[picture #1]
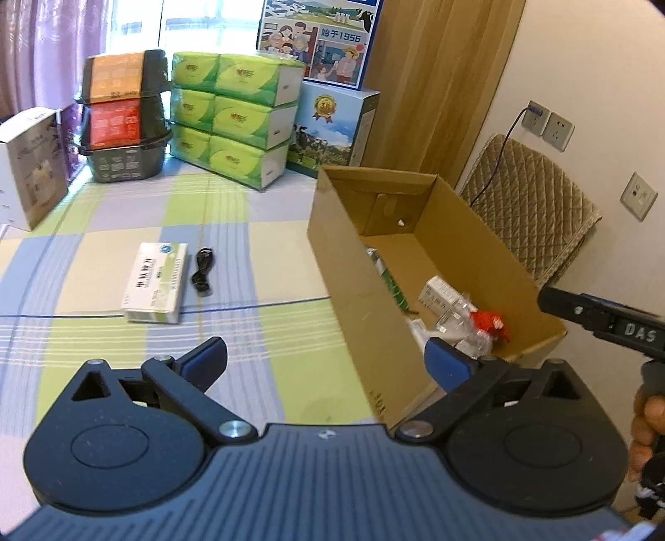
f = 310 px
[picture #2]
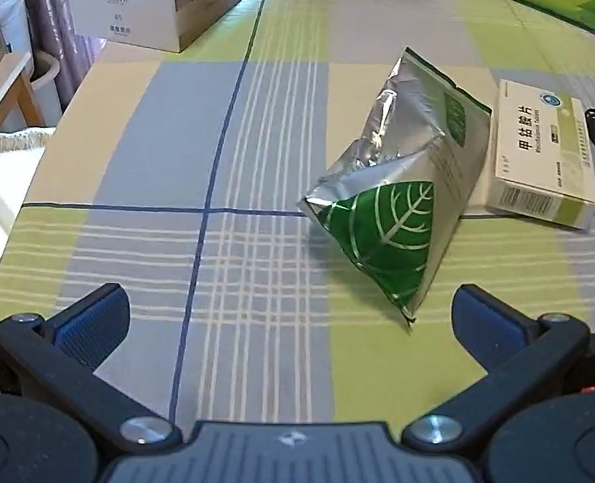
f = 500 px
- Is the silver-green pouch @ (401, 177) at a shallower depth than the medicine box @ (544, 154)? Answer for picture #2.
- Yes.
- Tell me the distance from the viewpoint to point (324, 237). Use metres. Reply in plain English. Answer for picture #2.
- Point (324, 237) is at a depth of 0.286 metres.
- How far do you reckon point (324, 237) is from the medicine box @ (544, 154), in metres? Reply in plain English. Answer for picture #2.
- Point (324, 237) and the medicine box @ (544, 154) sit about 0.156 metres from each other.
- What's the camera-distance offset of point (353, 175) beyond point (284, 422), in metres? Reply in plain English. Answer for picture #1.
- The additional distance from the camera to point (353, 175), beyond point (284, 422), is 0.156 metres.
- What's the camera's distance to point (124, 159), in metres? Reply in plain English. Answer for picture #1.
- Point (124, 159) appears at a camera distance of 0.484 metres.
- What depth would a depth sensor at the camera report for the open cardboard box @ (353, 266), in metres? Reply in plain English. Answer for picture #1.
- In camera coordinates, the open cardboard box @ (353, 266) has a depth of 0.336 metres.
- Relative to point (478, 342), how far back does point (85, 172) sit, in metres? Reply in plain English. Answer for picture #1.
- The depth offset of point (85, 172) relative to point (478, 342) is 0.186 metres.
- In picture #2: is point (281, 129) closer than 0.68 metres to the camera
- Yes.
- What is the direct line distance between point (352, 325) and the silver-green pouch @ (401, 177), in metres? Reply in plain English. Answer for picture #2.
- The distance separating point (352, 325) and the silver-green pouch @ (401, 177) is roughly 0.080 metres.
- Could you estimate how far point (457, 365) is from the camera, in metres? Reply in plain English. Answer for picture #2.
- The distance between the lens and point (457, 365) is 0.233 metres.
